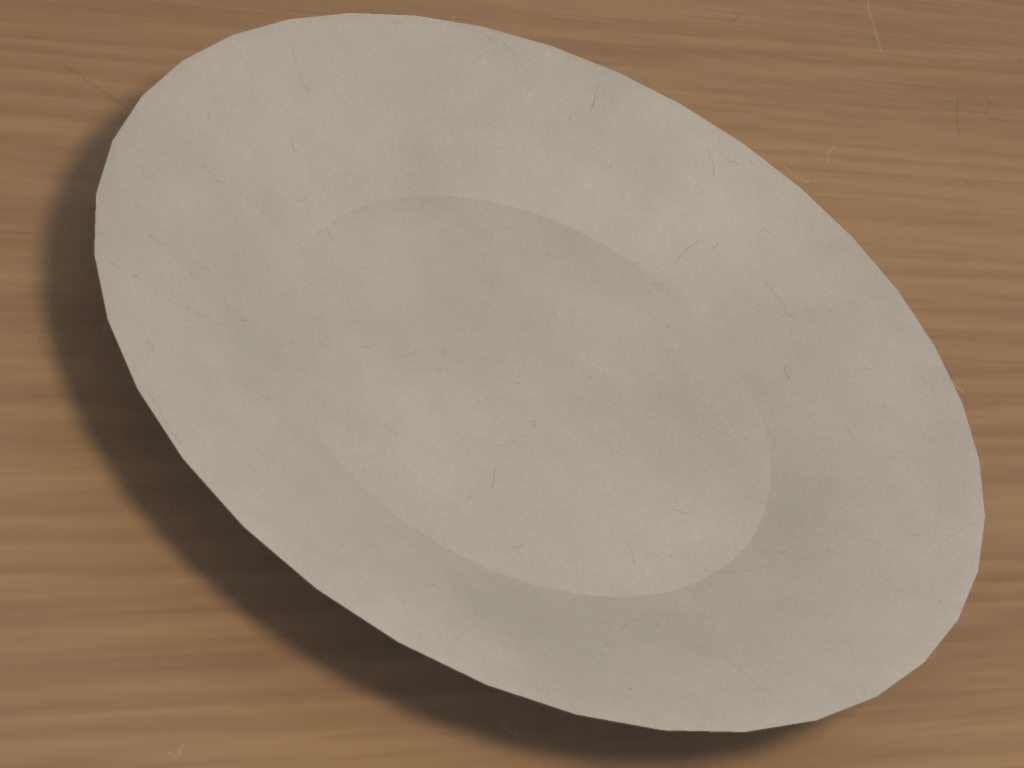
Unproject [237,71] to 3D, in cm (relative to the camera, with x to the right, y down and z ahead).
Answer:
(-5.4, -6.2, 49.6)

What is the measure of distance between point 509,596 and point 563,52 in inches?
5.96

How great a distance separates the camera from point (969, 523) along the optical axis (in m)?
0.489

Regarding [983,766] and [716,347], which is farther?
[716,347]

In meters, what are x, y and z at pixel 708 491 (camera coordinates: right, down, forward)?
(0.038, 0.021, 0.487)

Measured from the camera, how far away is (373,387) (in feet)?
1.539

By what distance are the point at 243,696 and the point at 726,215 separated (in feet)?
0.582

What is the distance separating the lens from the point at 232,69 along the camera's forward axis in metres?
0.496

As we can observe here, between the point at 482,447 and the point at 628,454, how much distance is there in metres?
0.032

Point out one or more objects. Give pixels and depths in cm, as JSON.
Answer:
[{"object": "plate", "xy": [539, 372], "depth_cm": 49.1}]

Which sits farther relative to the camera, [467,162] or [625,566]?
[467,162]

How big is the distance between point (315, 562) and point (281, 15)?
0.563ft

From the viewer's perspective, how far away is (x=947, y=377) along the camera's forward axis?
519 millimetres

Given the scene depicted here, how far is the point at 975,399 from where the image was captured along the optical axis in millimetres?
550

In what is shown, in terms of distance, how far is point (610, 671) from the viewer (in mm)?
428

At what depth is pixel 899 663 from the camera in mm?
453

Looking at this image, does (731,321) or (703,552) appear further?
(731,321)

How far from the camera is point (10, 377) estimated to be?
0.439 metres
